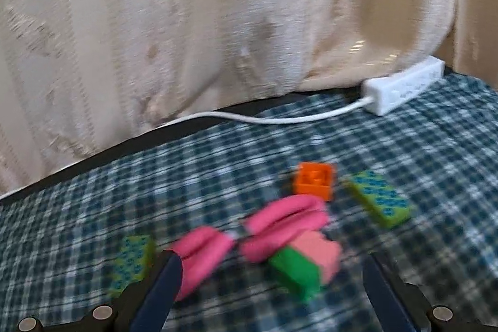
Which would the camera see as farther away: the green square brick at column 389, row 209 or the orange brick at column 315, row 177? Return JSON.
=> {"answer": "orange brick"}
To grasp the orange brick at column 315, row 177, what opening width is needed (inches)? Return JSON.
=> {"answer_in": 1.4}
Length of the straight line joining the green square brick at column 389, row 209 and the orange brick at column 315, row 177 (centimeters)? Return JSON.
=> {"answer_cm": 7.7}
